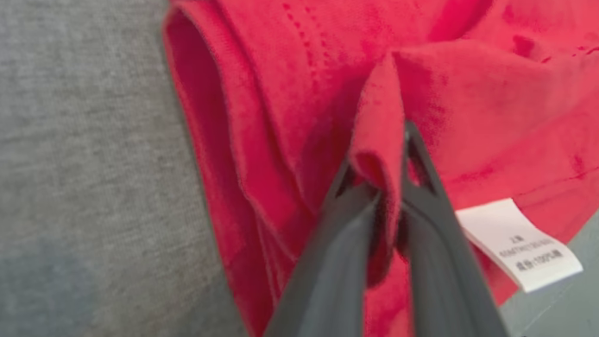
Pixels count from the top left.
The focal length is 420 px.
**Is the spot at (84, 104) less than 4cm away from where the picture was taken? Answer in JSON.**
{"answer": false}

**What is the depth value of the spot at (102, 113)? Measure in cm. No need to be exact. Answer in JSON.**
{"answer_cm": 9}

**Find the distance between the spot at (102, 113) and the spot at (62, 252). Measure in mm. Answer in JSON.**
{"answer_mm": 26}

